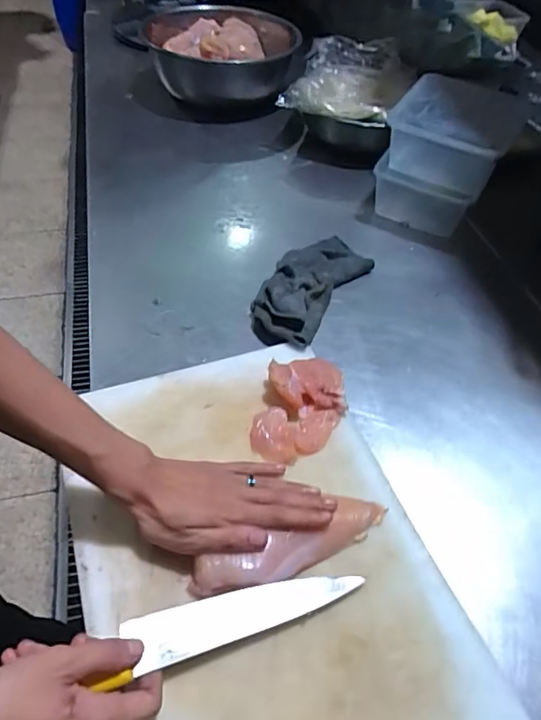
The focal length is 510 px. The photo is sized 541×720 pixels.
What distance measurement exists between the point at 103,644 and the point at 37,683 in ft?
0.162

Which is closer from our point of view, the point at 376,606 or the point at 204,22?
the point at 376,606

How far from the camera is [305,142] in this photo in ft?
3.278

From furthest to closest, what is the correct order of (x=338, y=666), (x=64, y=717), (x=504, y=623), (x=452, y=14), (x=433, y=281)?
(x=452, y=14) > (x=433, y=281) > (x=504, y=623) > (x=338, y=666) > (x=64, y=717)

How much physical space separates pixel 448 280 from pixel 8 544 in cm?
120.3

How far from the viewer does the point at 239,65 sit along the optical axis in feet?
3.202

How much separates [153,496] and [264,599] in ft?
0.404

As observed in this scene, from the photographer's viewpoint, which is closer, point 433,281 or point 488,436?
point 488,436

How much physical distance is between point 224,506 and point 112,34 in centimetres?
132.4

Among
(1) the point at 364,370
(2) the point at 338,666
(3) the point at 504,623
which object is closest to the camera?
(2) the point at 338,666

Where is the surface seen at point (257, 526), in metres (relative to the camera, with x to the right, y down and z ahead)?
(-0.011, 0.142, 0.429)

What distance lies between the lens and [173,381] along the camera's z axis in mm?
575

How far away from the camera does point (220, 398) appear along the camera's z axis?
561mm

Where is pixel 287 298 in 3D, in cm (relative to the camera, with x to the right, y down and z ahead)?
(2.1, -7.8, 64.2)

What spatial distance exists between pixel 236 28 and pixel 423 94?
1.815 ft

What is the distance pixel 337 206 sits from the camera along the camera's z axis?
87.8cm

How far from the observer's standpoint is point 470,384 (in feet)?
1.998

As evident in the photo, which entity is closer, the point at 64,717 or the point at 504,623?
the point at 64,717

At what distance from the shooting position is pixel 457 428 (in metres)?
0.563

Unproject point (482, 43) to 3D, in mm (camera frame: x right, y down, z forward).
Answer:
(506, -754, 1224)

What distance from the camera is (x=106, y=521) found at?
46.0 centimetres

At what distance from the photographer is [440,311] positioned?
2.277 feet

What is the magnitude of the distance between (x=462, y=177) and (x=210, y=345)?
0.447 metres
